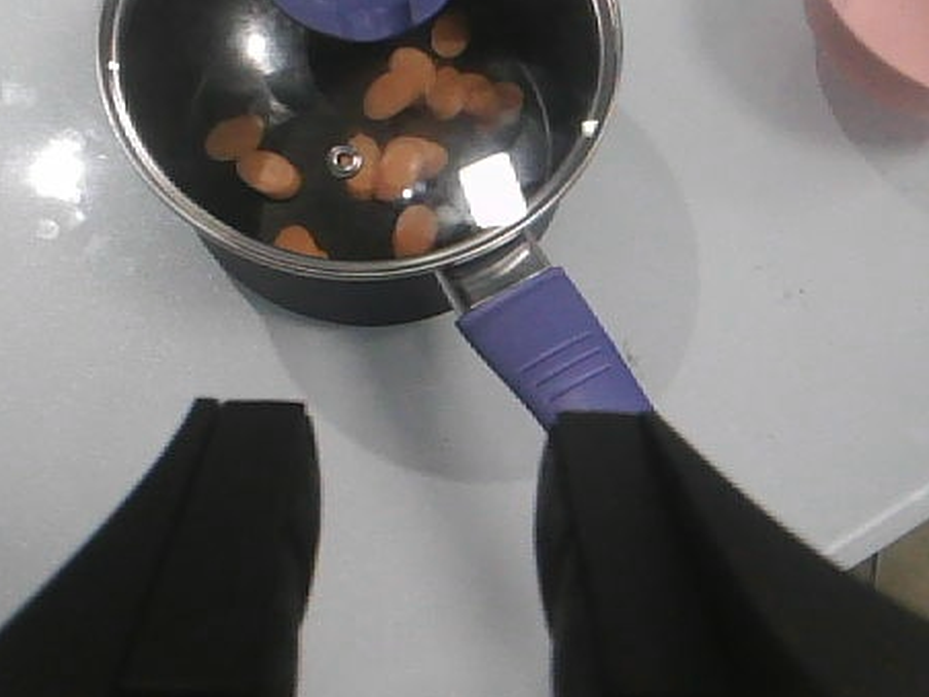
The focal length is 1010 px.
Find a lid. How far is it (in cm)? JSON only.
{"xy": [362, 27], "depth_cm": 28.1}
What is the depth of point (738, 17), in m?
0.44
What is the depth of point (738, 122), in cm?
42.5
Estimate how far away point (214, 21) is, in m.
0.35
